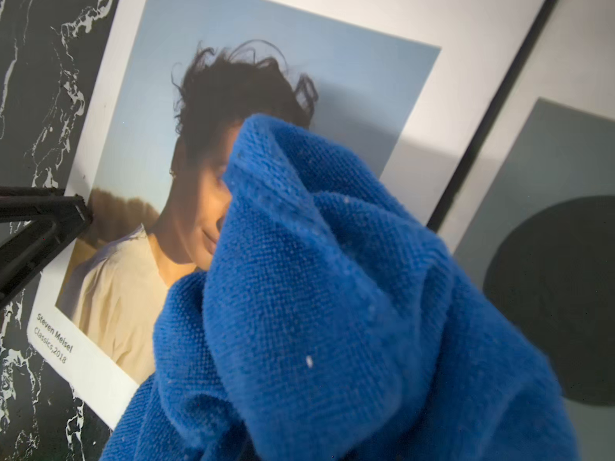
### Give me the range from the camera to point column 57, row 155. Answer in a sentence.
Along the camera's viewing axis, point column 57, row 155 is 176mm out.

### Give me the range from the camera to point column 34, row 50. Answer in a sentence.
Along the camera's viewing axis, point column 34, row 50 is 184mm out.

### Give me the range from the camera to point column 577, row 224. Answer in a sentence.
Along the camera's viewing axis, point column 577, row 224 is 90mm out.

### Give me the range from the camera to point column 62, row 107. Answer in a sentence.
Along the camera's viewing axis, point column 62, row 107 is 174mm out.

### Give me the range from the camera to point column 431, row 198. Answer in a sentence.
Along the camera's viewing axis, point column 431, row 198 is 100mm out.

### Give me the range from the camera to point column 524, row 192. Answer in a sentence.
Along the camera's viewing axis, point column 524, row 192 is 93mm out.

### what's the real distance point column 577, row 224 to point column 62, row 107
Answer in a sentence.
The segment joining point column 577, row 224 and point column 62, row 107 has a length of 282mm.

